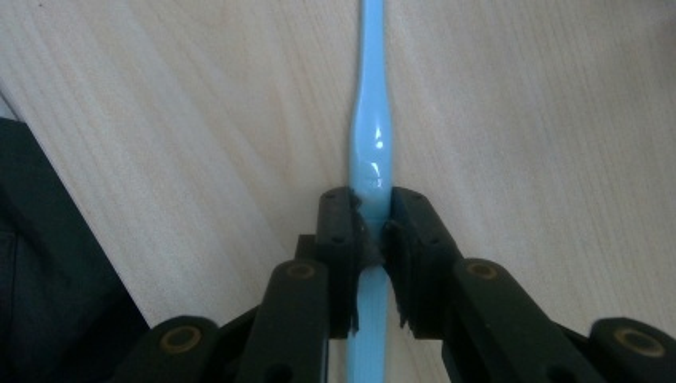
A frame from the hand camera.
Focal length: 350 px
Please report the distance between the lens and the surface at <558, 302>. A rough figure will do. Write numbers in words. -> One hundred twenty-four millimetres.
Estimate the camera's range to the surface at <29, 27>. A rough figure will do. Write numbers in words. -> Ninety-five millimetres.
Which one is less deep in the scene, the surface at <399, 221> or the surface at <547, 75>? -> The surface at <399, 221>.
